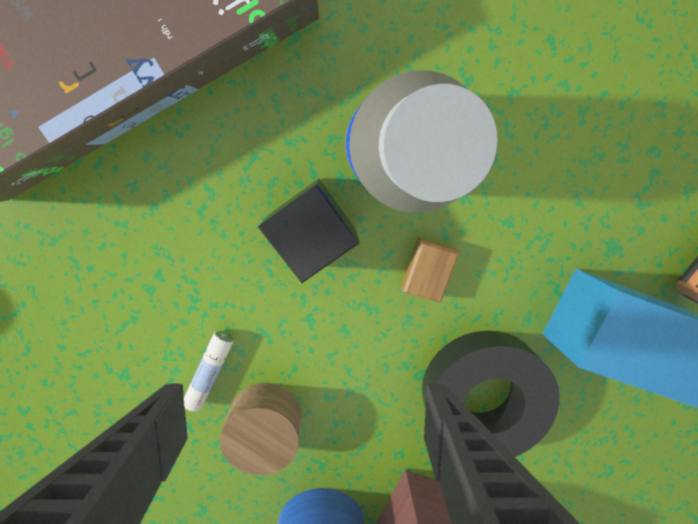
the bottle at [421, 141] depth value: 0.12 m.
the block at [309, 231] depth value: 0.19 m.
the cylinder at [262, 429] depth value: 0.22 m.
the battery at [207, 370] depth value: 0.22 m.
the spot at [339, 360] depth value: 0.24 m.
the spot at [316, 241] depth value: 0.19 m.
